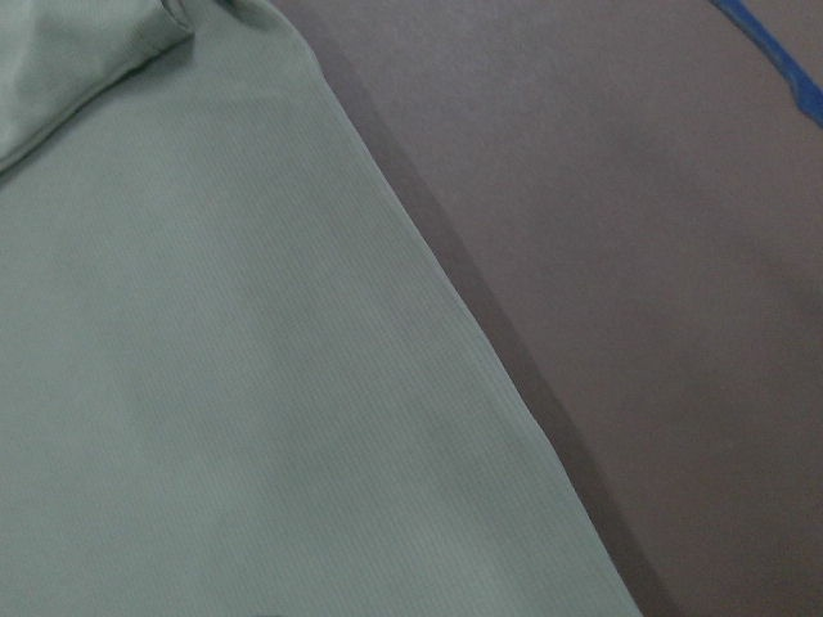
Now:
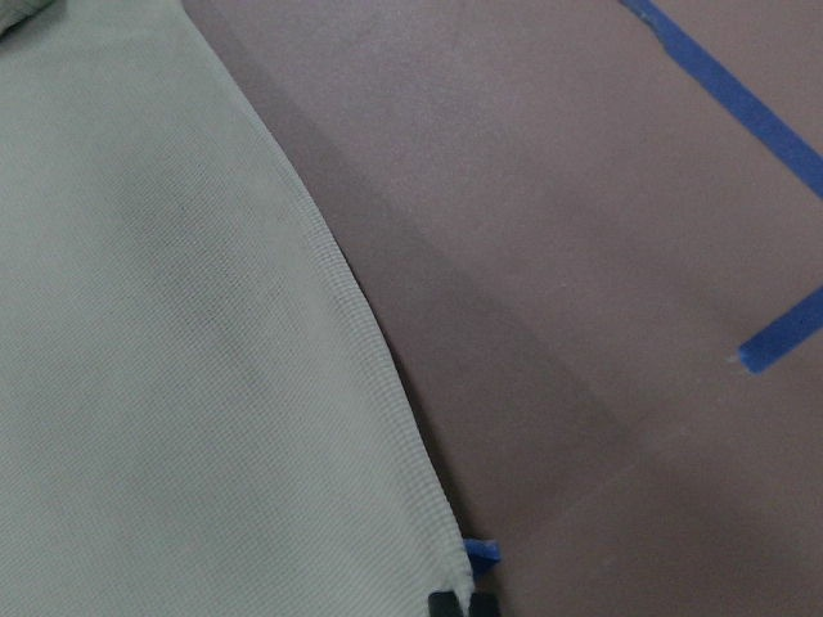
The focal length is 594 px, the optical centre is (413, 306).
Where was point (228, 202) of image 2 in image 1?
[360, 296]
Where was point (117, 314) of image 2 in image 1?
[235, 399]
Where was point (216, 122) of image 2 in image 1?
[351, 206]
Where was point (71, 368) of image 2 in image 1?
[184, 448]
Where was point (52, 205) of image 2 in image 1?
[170, 269]
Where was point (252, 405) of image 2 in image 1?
[375, 522]
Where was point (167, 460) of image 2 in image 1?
[282, 564]
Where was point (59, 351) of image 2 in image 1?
[173, 428]
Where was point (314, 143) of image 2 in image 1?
[457, 245]
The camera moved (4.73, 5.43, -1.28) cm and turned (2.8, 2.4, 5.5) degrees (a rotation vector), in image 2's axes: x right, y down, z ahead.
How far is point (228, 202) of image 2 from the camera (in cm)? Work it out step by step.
In image 1: (360, 296)
Lens distortion: small
With the camera's turn undone = (360, 296) rotated by (-2.8, -2.4, -5.5) degrees = (335, 331)
Disparity in y = 331 - 202 = 129 px
Pixels from centre = 331 - 306 = 25 px
Depth = (focal length · move down - pixels from centre · move ahead) / disparity = (594 · 5.43 - 25 · (-1.28)) / 129 = (3225.42 - (-32)) / 129 = 3257.42 / 129 = 25.3 cm
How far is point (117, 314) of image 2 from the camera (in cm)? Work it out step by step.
In image 1: (235, 399)
Lens distortion: small
With the camera's turn undone = (235, 399) rotated by (-2.8, -2.4, -5.5) degrees = (217, 449)
Disparity in y = 449 - 314 = 135 px
Pixels from centre = 449 - 306 = 143 px
Depth = (focal length · move down - pixels from centre · move ahead) / disparity = (594 · 5.43 - 143 · (-1.28)) / 135 = (3225.42 - (-183.04)) / 135 = 3408.46 / 135 = 25.2 cm
